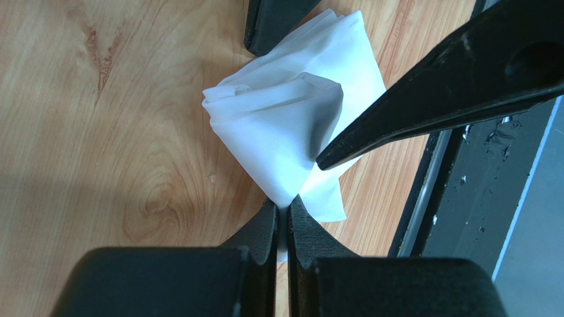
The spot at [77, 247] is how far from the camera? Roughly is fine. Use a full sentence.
The spot at [77, 247] is at a depth of 12 cm.
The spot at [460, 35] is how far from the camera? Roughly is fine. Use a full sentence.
The spot at [460, 35] is at a depth of 6 cm.
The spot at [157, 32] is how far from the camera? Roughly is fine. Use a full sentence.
The spot at [157, 32] is at a depth of 12 cm.
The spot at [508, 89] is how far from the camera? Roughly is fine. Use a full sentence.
The spot at [508, 89] is at a depth of 6 cm.
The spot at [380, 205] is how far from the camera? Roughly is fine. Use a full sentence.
The spot at [380, 205] is at a depth of 20 cm.
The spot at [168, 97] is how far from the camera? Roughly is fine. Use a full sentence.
The spot at [168, 97] is at a depth of 12 cm.
